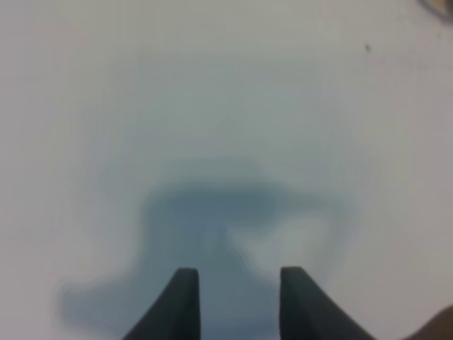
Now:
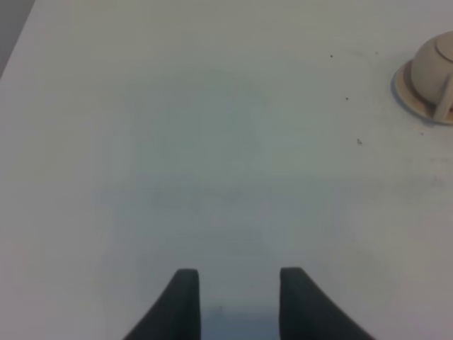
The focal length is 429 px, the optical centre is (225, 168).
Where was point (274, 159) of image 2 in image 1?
[272, 76]
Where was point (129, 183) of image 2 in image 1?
[107, 109]
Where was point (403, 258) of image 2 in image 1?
[412, 187]
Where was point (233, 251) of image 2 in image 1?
[227, 185]
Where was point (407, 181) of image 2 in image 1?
[422, 97]
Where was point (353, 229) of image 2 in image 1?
[359, 155]
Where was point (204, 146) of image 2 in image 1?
[190, 62]
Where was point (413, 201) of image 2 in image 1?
[427, 121]
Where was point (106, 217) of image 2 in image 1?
[85, 151]
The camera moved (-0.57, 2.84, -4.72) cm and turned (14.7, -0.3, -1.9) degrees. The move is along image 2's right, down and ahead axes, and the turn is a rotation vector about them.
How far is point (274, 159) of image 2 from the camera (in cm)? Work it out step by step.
Same point in image 1: (272, 76)
Lens distortion: small
With the camera's turn undone = (272, 76) rotated by (-14.7, 0.3, 1.9) degrees = (274, 189)
Shift in y = 189 - 159 = 30 px
Pixels from centre = 189 - 168 = 21 px
Depth = (focal length × move down - pixels from centre × move ahead) / shift = (429 × 2.84 - 21 × (-4.72)) / 30 = (1218.36 - (-99.12)) / 30 = 1317.48 / 30 = 43.9 cm
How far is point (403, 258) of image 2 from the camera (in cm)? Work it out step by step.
Same point in image 1: (412, 187)
Lens distortion: small
With the camera's turn undone = (412, 187) rotated by (-14.7, 0.3, 1.9) degrees = (421, 308)
Shift in y = 308 - 258 = 50 px
Pixels from centre = 308 - 168 = 140 px
Depth = (focal length × move down - pixels from centre × move ahead) / shift = (429 × 2.84 - 140 × (-4.72)) / 50 = (1218.36 - (-660.8)) / 50 = 1879.16 / 50 = 37.6 cm
